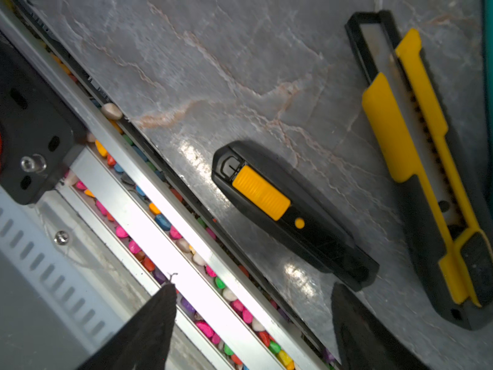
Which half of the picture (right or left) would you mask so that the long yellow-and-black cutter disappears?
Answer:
right
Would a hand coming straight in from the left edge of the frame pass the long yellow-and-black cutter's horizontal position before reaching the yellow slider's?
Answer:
no
